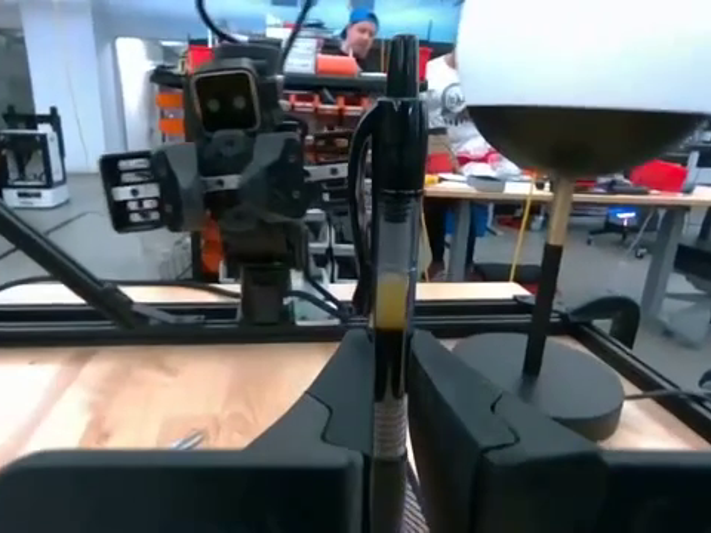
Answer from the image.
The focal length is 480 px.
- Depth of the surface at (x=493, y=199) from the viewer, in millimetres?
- 2193 millimetres
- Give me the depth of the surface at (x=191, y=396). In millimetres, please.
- 416 millimetres
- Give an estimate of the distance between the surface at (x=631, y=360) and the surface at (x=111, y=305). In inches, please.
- 20.9 inches
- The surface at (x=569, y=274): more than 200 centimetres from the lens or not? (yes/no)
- Yes
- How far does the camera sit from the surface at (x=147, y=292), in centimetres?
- 62.8 centimetres
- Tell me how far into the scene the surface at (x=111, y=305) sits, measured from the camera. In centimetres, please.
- 48.2 centimetres
